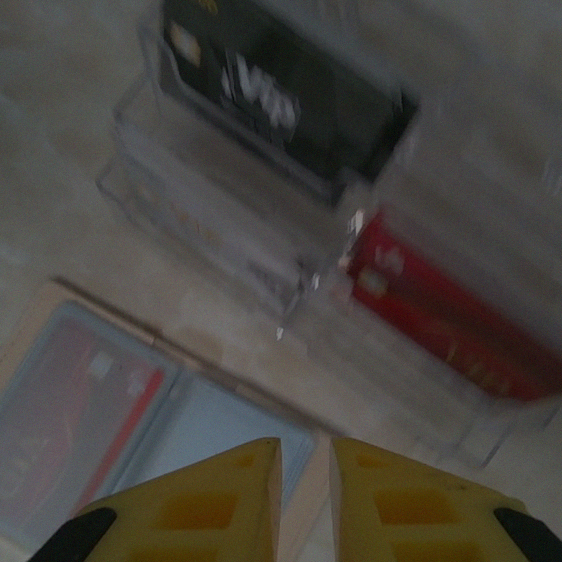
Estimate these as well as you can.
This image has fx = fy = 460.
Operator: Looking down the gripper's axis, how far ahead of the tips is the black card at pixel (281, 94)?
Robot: 9 cm
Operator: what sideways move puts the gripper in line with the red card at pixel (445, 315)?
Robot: right 5 cm
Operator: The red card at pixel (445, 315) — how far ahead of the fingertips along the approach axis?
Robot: 7 cm
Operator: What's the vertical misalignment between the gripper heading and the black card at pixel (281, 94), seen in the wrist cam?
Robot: up 6 cm
